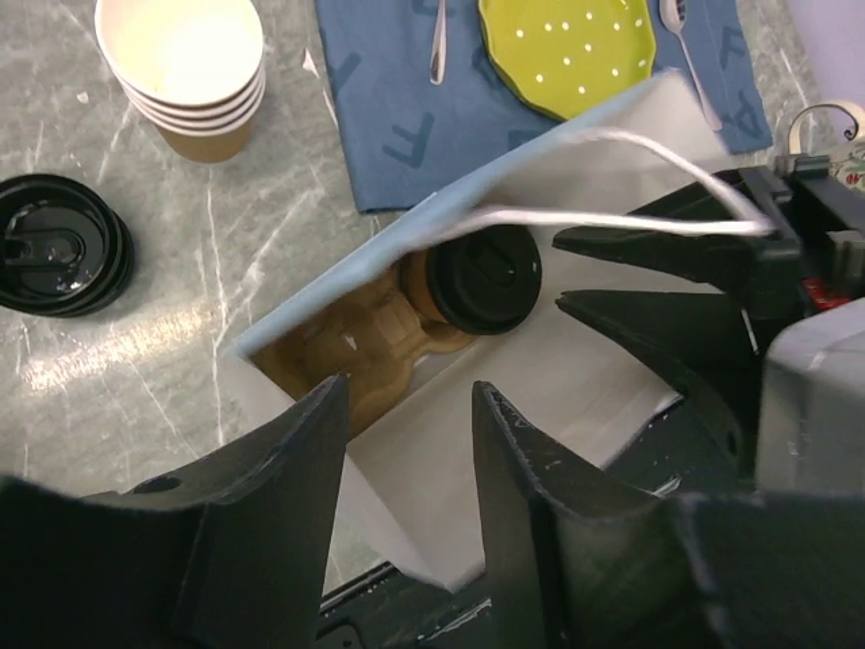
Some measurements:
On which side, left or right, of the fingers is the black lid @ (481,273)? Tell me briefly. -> Right for the black lid @ (481,273).
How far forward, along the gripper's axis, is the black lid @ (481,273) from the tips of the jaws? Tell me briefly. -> 17.1 cm or so.
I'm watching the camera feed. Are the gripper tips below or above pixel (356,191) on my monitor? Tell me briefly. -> In the camera image, the gripper tips are below pixel (356,191).
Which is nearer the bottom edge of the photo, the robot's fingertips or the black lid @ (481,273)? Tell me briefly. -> The robot's fingertips are closer to the bottom edge than the black lid @ (481,273).
